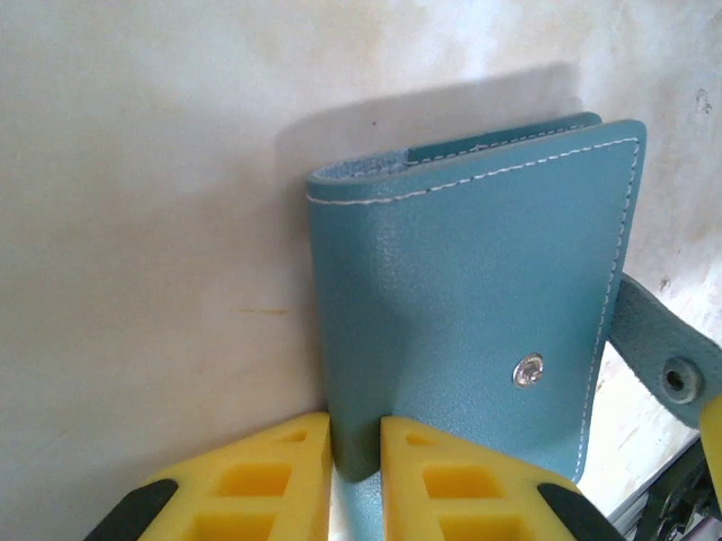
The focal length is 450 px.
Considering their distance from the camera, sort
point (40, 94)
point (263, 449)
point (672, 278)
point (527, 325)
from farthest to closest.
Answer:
point (672, 278)
point (527, 325)
point (263, 449)
point (40, 94)

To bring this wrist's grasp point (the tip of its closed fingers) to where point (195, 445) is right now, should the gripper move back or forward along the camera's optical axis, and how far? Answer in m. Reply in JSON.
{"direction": "back", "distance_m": 0.017}

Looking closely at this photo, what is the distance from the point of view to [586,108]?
0.113 m

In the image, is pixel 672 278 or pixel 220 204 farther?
pixel 672 278

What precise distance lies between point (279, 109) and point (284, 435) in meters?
0.055

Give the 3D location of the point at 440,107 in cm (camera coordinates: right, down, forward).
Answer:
(1.7, -3.2, 8.5)

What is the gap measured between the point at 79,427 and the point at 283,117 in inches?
2.18

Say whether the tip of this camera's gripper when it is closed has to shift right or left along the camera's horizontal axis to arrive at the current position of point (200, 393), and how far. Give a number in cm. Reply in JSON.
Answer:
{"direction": "left", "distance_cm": 2.7}

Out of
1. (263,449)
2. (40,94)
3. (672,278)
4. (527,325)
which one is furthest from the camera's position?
(672,278)

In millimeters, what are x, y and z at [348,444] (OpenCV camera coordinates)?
(-1, 33, 86)

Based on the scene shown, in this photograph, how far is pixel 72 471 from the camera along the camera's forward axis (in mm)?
66

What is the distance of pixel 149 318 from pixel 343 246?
0.031 m

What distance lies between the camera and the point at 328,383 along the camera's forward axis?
0.084m

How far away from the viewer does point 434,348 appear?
0.085 m

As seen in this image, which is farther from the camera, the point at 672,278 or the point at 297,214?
the point at 672,278

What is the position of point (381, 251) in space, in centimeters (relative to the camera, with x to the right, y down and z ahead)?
(0.4, -0.4, 7.0)

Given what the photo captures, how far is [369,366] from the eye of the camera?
0.079 metres

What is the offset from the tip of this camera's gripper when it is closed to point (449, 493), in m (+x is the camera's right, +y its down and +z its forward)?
(0.015, 0.002, -0.022)

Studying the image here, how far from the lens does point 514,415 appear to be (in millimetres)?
108

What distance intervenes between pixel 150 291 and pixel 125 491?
0.035 meters

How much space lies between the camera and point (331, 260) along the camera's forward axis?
0.071 m

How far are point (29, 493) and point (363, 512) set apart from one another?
0.061 metres

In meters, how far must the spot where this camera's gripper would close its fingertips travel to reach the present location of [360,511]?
0.016

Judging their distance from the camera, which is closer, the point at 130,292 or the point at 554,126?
the point at 130,292

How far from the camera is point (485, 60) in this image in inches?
3.48

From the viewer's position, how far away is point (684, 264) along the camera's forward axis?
19.0 centimetres

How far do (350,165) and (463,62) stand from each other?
0.032 metres
